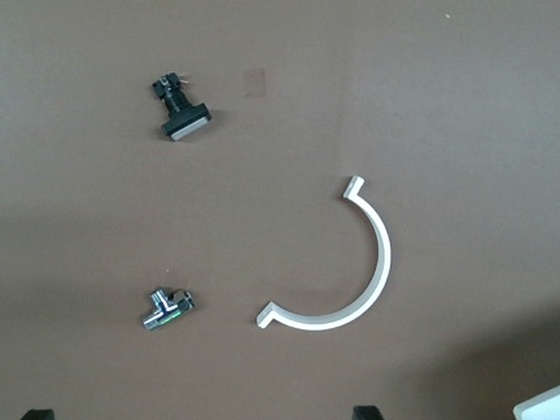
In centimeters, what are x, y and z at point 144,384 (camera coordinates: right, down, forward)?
(-15.6, 20.0, 55.9)

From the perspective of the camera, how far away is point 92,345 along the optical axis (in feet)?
1.798

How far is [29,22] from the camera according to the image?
0.507 metres

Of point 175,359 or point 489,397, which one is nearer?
point 175,359

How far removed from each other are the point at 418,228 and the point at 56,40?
1.436 feet

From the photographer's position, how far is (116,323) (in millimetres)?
548

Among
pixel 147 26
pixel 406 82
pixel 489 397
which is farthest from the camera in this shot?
pixel 489 397

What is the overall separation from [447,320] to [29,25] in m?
0.559

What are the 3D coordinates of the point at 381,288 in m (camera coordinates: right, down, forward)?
(0.110, 0.086, 0.556)

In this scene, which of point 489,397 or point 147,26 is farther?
point 489,397

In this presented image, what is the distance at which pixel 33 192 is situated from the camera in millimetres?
524

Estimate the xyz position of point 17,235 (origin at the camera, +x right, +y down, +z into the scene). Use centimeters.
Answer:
(-28.8, 2.7, 52.7)

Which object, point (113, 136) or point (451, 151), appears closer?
point (113, 136)

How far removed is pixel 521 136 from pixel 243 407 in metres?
0.435

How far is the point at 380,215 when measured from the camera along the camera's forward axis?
56.5cm

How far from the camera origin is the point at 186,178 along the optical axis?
1.770ft

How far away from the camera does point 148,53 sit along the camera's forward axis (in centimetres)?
52.2

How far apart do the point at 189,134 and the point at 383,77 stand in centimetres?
21.4

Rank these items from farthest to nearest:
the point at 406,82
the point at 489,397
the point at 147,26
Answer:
1. the point at 489,397
2. the point at 406,82
3. the point at 147,26

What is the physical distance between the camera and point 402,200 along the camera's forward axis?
566mm

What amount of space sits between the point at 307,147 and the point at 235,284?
6.71 inches

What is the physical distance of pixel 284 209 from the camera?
0.554 meters

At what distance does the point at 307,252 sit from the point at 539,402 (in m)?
0.256
